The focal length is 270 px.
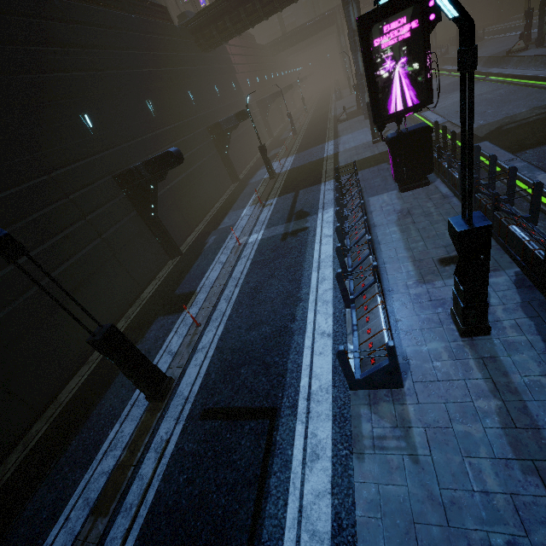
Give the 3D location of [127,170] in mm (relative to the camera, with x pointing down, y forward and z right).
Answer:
(-4683, 12438, -6627)

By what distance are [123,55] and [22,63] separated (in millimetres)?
6621

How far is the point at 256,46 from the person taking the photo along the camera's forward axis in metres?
42.3

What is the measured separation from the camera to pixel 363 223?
915 centimetres

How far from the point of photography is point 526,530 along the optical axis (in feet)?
10.9

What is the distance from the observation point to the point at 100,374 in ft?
30.2

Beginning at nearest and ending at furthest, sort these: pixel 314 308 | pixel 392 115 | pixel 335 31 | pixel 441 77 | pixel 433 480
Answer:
pixel 433 480
pixel 314 308
pixel 392 115
pixel 441 77
pixel 335 31

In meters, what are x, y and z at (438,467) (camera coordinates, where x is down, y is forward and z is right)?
(2.92, 4.09, 2.48)

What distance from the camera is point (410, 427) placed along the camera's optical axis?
4.63 meters

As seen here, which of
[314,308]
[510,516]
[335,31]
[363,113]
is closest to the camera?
[510,516]

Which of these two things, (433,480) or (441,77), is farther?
(441,77)

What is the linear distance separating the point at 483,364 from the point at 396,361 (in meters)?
1.72

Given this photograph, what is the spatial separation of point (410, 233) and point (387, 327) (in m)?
4.72

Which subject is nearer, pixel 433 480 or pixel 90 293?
pixel 433 480

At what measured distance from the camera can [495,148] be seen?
39.9 ft

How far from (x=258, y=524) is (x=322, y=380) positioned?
2.64 m

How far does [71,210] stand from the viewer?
1074 centimetres

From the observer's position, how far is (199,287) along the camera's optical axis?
11469 mm

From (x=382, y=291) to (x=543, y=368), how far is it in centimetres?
306

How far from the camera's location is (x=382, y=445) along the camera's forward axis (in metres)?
4.58

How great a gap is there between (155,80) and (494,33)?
47928mm

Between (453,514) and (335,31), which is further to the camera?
(335,31)

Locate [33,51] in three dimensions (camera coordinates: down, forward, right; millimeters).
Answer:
(-8604, 10609, -9300)
